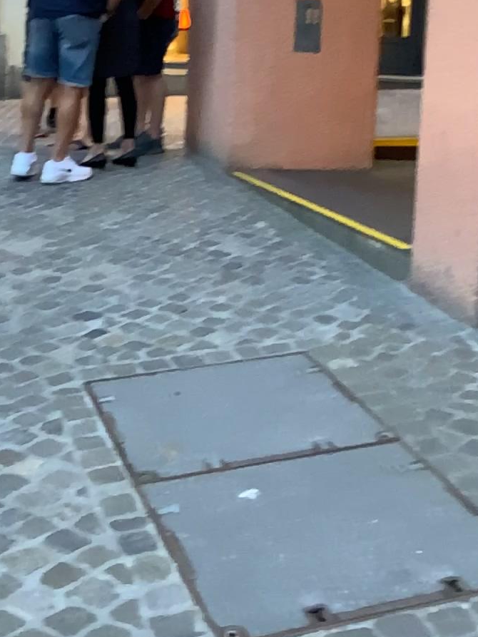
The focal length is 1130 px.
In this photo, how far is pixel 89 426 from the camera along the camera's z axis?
313cm

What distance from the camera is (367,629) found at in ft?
7.31

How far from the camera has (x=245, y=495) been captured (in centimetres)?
275

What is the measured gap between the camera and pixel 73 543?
2549 millimetres

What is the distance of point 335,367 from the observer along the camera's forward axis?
3500 millimetres

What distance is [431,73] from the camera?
3.98 metres

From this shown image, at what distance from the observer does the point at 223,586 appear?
7.78 ft

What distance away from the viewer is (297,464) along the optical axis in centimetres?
291

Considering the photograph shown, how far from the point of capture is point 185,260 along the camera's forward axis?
4560 mm
